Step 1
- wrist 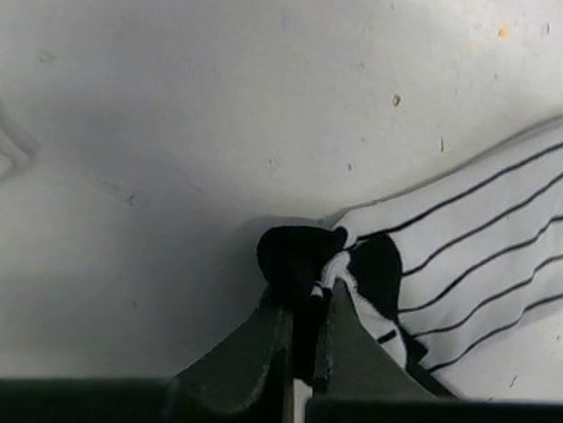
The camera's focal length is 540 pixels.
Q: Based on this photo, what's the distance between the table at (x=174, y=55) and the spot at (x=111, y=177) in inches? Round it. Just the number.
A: 1
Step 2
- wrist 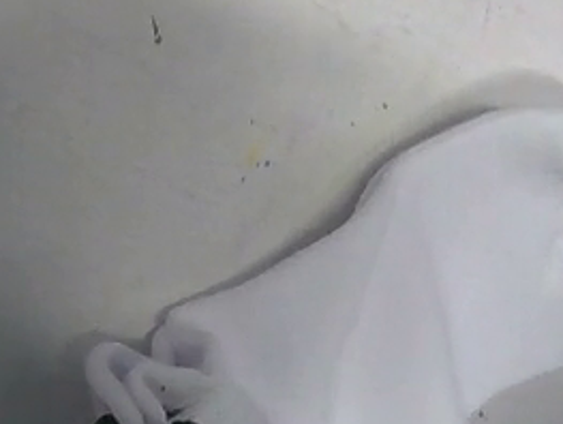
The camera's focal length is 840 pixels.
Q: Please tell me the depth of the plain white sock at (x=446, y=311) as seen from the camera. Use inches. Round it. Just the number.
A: 9
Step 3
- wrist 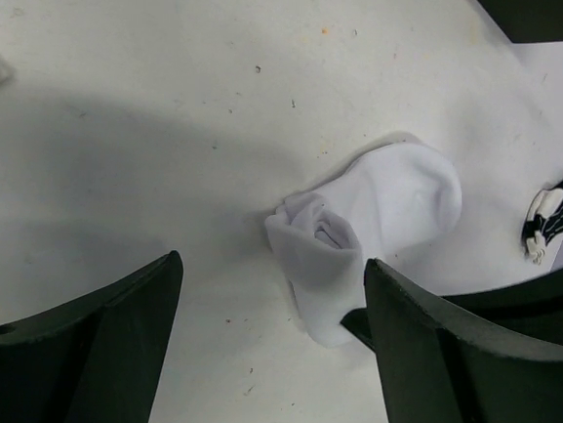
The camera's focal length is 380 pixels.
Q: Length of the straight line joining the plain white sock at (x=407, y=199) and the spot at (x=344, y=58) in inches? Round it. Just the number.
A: 5
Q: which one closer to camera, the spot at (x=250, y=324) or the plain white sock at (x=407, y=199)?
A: spot at (x=250, y=324)
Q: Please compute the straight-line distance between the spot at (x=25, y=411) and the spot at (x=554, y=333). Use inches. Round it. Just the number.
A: 8
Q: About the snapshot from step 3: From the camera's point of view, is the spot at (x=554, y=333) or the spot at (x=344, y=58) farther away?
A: spot at (x=344, y=58)
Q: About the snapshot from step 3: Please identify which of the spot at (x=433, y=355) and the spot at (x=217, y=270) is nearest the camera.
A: spot at (x=433, y=355)
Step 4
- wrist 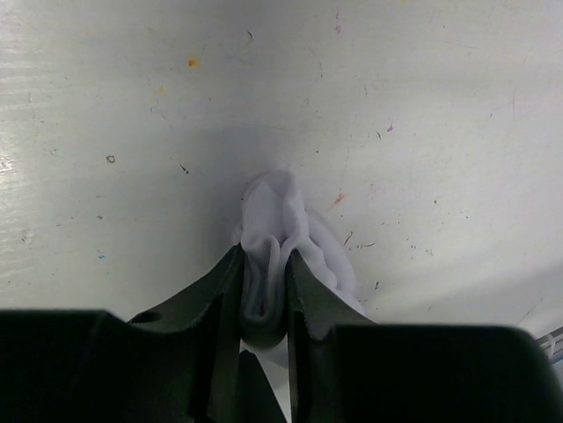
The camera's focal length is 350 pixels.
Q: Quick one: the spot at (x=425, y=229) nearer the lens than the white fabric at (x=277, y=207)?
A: no
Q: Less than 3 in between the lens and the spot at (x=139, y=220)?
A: no
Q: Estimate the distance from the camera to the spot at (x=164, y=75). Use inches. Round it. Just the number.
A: 4
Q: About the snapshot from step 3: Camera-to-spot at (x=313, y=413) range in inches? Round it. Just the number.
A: 11
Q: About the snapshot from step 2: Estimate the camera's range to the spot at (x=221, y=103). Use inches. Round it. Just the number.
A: 6
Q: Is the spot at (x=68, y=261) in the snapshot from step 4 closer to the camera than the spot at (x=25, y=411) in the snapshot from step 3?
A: no
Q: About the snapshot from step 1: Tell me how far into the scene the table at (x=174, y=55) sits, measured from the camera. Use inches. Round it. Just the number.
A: 5
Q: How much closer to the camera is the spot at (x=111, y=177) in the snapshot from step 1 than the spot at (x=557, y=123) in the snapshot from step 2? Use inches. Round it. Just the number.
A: 4
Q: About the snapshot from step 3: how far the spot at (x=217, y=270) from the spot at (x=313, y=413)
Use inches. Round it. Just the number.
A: 6
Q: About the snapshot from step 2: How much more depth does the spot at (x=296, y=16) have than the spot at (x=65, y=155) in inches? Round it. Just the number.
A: 1
